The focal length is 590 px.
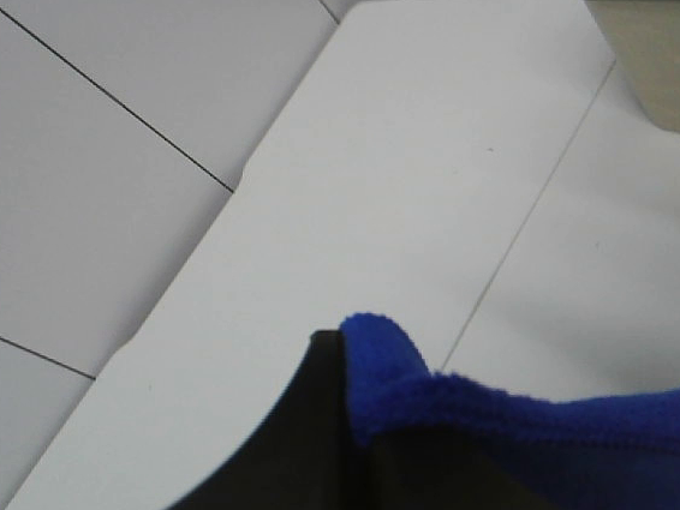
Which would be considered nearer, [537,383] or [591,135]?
[537,383]

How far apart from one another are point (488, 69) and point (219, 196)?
1.806 ft

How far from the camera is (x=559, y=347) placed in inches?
22.63

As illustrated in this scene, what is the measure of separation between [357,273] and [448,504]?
2.375 ft

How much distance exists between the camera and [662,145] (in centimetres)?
60.6

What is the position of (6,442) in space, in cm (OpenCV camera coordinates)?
(-53.9, 30.2, 99.4)

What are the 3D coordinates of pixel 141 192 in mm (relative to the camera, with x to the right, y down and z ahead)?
(-343, -108, 1026)

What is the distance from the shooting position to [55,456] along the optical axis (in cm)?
100.8

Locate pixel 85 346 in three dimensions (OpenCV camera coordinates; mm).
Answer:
(-434, 155, 1037)

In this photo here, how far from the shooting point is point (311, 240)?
880 mm

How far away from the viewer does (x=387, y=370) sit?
9.9cm

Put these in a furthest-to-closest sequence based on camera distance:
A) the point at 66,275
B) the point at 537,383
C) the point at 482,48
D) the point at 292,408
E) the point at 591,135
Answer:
the point at 66,275 > the point at 482,48 > the point at 591,135 > the point at 537,383 > the point at 292,408

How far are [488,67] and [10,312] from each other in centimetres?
81.8

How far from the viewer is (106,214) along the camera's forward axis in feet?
3.280

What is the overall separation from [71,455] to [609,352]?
83.5 centimetres

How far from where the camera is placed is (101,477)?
90.5 centimetres

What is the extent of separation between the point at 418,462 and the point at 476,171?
70.5 cm

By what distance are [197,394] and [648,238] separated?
0.616m

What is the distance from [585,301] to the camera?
57.9cm

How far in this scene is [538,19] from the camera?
2.658ft

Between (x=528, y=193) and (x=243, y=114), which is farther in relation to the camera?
(x=243, y=114)

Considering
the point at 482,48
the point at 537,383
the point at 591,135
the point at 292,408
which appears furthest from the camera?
the point at 482,48

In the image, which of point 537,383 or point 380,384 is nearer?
point 380,384
